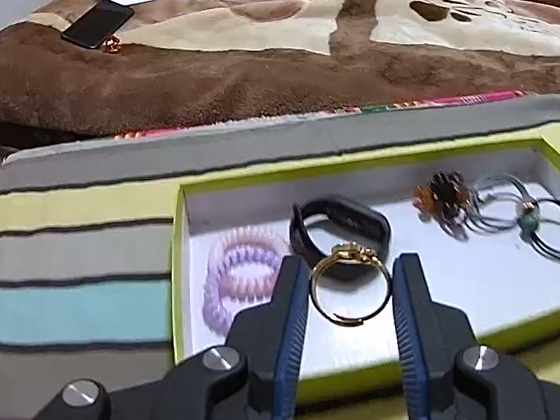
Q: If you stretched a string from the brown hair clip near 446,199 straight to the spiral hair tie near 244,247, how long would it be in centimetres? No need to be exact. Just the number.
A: 14
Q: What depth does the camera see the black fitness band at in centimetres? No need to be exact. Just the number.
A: 30
